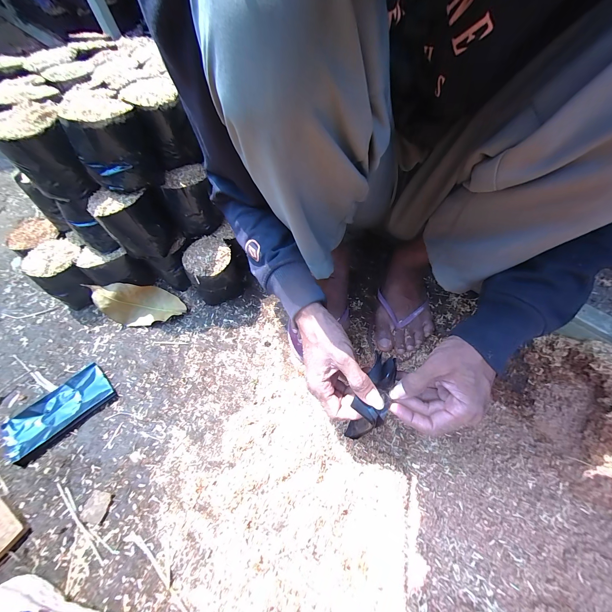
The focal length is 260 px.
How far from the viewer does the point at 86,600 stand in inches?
12.27

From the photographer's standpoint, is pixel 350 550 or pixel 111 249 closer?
pixel 350 550

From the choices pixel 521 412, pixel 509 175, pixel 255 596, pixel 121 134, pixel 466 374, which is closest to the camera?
pixel 509 175

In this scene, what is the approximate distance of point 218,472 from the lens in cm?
38.3

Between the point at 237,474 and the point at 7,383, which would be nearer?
the point at 237,474

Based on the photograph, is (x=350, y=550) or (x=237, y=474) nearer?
(x=350, y=550)

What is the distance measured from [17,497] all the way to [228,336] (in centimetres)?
36.1

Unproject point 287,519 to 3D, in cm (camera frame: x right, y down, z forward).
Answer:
(-2.5, 28.8, 35.0)

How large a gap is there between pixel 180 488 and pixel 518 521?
0.43 meters

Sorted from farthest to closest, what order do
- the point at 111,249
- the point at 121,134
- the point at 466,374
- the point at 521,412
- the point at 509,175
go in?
the point at 111,249
the point at 521,412
the point at 121,134
the point at 466,374
the point at 509,175

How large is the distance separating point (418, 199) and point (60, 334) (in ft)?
2.27

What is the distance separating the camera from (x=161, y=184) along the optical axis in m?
0.43

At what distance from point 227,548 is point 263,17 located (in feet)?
1.67

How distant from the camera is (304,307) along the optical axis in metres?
0.32

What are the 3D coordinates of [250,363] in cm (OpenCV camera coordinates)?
(-10.3, 10.6, 47.9)

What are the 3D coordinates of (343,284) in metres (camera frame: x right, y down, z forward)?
(0.071, -0.041, 0.492)

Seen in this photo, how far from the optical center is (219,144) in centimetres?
26.3

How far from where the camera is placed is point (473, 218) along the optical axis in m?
0.28

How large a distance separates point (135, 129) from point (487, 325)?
0.52 metres

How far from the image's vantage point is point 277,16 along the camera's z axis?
13.5 centimetres

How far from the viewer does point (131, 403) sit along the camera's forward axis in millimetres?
442

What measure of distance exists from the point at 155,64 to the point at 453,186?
0.56 meters

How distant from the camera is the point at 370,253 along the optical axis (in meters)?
0.60
